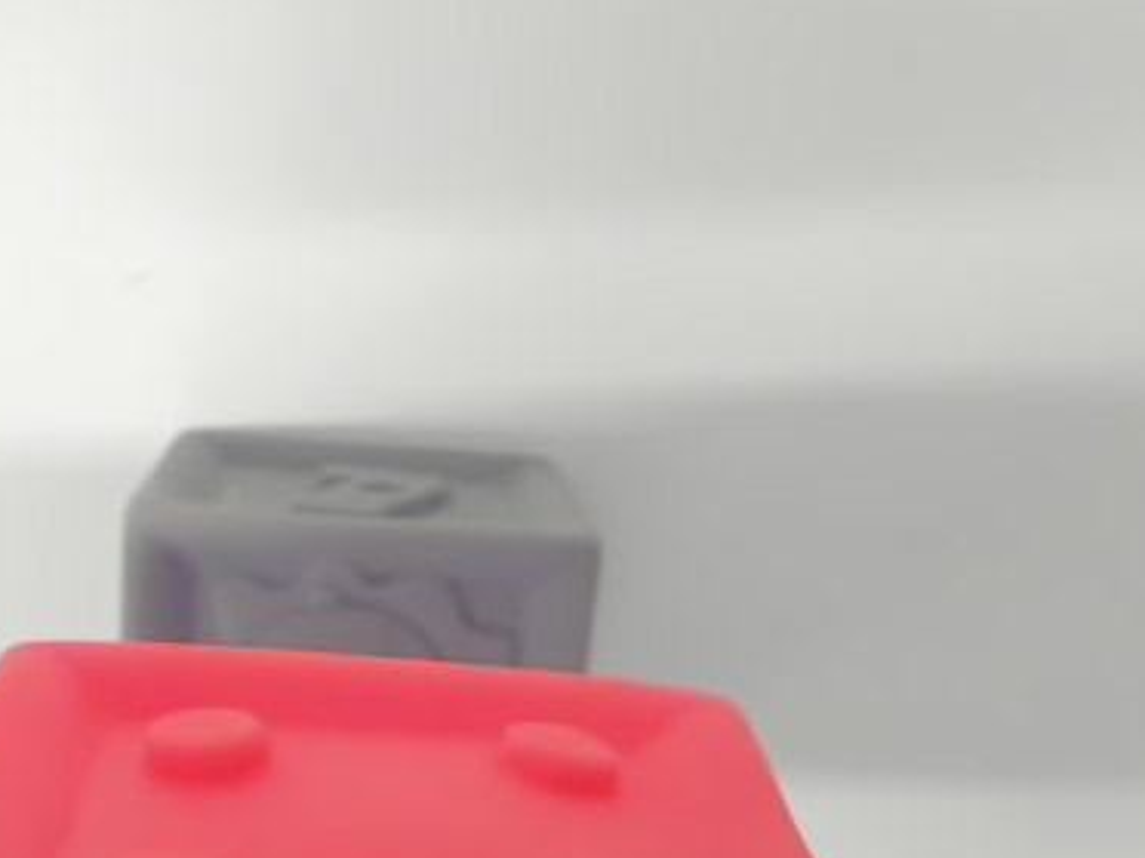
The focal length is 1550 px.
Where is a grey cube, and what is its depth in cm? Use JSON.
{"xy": [266, 536], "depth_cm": 17.7}
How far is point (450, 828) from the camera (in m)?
0.093
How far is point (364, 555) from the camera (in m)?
0.178
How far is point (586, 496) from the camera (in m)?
0.227
